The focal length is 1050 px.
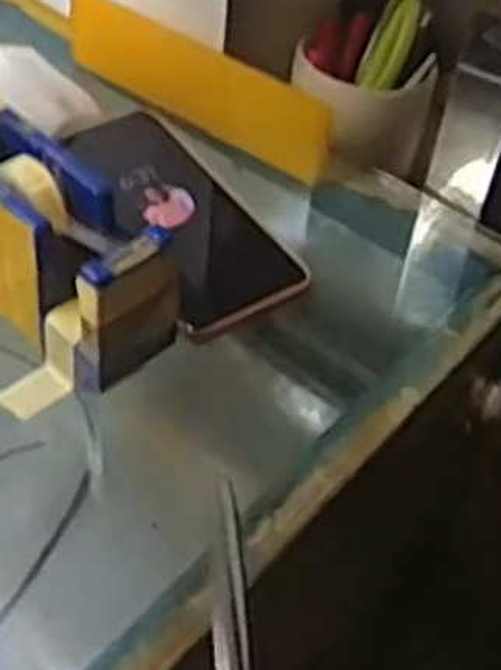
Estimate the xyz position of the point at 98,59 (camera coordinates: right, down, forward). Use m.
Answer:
(-0.094, -0.171, 0.642)

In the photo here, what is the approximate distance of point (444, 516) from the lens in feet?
4.009

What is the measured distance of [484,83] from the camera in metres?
0.629

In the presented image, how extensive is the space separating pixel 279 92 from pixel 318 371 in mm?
214

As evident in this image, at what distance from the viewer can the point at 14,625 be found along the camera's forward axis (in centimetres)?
58.2

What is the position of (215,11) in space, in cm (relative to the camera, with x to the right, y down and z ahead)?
(-2.0, -18.4, 59.1)

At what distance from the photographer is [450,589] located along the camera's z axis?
125.1 centimetres

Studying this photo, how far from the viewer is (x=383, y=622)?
1264mm

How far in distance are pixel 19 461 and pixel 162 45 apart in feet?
0.888

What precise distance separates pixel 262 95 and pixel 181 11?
3.12 inches

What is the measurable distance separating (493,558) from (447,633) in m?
0.113

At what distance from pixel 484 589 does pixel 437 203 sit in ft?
2.478

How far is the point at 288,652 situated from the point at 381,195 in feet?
2.579

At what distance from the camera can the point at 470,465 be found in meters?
1.184

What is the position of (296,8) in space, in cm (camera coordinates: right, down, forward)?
(2.8, -19.8, 63.4)

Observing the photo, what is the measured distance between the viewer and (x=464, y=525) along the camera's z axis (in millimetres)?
1218

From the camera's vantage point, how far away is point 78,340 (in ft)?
1.493

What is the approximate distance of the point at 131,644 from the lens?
409mm
